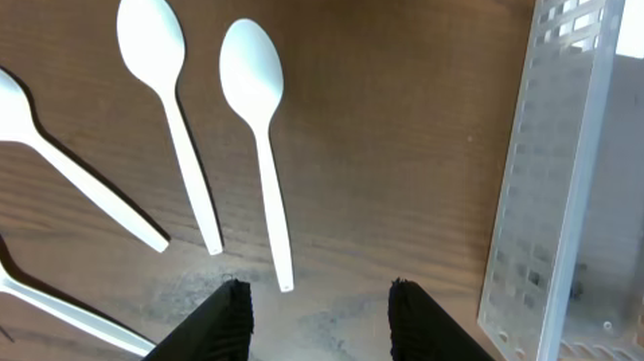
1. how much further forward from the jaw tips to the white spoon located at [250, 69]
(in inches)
7.6
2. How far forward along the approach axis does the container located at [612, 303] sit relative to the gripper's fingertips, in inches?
5.8
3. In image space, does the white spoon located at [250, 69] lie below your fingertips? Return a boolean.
false
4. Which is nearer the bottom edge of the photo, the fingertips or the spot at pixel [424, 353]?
the spot at pixel [424, 353]
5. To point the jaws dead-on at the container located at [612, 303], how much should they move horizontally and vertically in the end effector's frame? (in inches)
right by 7.9 / down by 5.9
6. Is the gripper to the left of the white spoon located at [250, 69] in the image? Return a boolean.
false
